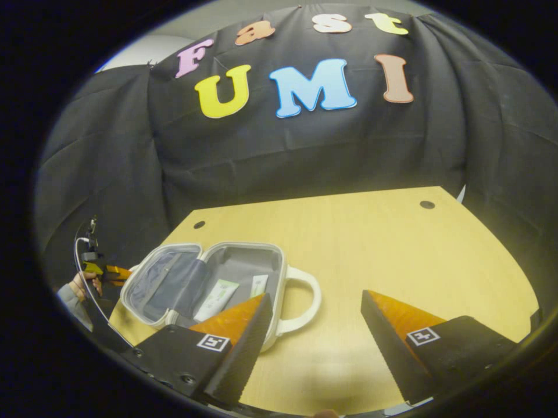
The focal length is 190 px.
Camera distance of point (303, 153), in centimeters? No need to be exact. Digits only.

74

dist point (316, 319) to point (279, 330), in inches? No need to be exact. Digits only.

3

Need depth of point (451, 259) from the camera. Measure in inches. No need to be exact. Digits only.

11

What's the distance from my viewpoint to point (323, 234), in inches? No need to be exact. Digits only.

19

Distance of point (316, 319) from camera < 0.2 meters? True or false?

False.

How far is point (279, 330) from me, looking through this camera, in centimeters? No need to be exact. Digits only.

23

